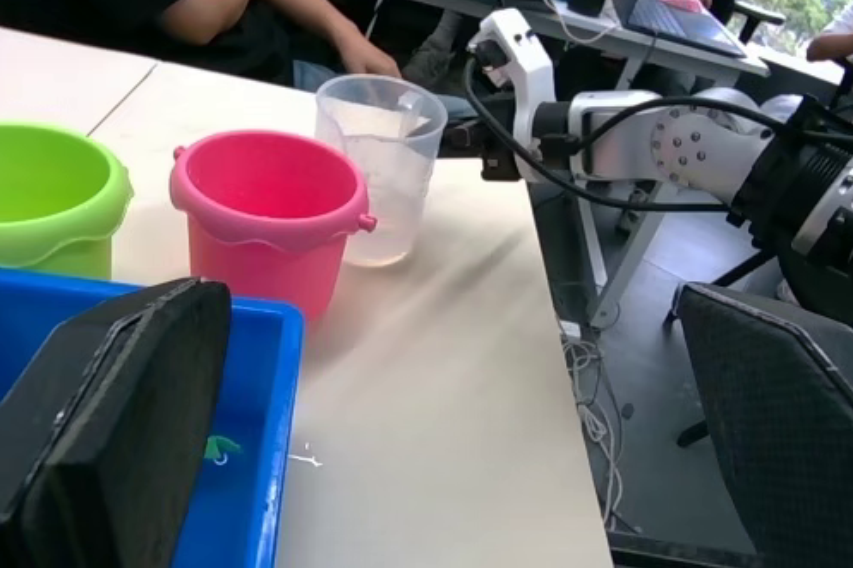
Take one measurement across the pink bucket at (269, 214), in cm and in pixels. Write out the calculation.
Physical size ≈ 9.8 cm
Endpoints: (169, 177), (345, 242)
Size in the image = √((345 − 169)² + (242 − 177)²) = 188 px
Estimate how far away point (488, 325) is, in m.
0.453
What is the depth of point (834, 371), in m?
0.066
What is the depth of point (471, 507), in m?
0.336
